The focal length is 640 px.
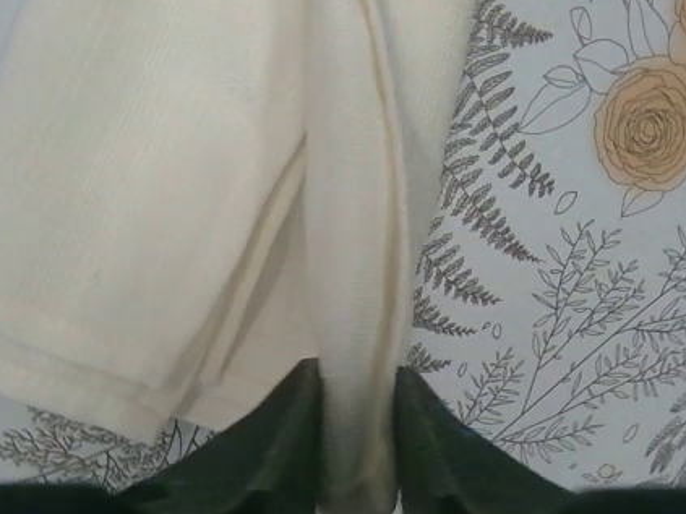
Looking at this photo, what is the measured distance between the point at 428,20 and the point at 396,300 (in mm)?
67

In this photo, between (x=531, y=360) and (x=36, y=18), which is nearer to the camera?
(x=36, y=18)

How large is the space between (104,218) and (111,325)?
28 mm

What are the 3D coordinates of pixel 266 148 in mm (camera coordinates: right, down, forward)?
(-19, -28, 166)

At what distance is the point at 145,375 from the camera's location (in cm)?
16.8

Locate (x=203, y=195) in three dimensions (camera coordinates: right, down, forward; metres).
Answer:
(-0.036, -0.016, 0.166)

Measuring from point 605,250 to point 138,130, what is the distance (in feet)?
0.481

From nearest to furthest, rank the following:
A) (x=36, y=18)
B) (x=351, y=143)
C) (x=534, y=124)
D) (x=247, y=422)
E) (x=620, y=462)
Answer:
1. (x=247, y=422)
2. (x=351, y=143)
3. (x=36, y=18)
4. (x=534, y=124)
5. (x=620, y=462)

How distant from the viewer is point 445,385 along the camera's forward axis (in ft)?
0.676

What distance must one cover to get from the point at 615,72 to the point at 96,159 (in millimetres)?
152

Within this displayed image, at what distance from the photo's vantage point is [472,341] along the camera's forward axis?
8.05 inches

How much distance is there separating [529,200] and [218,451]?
0.140m

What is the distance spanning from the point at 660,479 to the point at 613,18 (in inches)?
6.43

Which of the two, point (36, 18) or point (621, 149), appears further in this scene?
point (621, 149)

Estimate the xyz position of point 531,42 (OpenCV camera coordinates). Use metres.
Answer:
(0.055, -0.063, 0.189)

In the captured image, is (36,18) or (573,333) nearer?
(36,18)

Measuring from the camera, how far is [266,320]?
182mm

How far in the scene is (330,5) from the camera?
147 mm

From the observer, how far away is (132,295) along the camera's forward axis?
0.545 feet

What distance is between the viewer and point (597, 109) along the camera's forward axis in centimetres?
19.6

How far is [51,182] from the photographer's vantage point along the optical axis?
0.529 ft

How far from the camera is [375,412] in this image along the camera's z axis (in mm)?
136

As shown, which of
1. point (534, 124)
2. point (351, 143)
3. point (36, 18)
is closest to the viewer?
point (351, 143)
